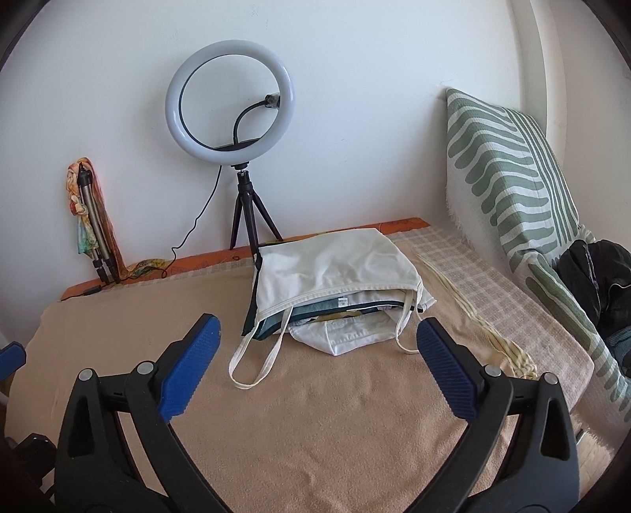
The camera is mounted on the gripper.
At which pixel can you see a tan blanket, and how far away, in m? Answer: (316,426), 0.216 meters
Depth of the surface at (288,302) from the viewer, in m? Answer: 0.323 meters
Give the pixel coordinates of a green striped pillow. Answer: (509,174)
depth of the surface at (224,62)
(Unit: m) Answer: 0.379 meters
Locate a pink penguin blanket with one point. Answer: not in frame
